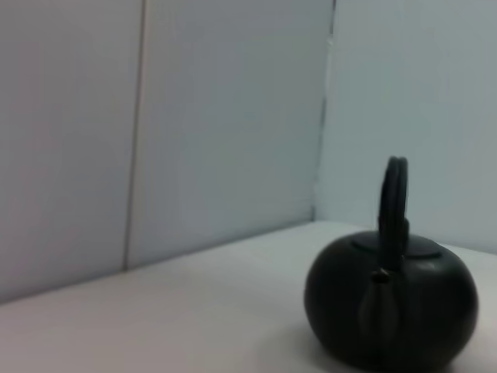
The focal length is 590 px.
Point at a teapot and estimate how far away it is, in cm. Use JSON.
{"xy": [391, 302], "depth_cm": 39.8}
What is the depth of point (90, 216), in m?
0.581
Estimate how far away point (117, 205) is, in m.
0.609
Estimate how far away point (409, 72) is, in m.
0.899
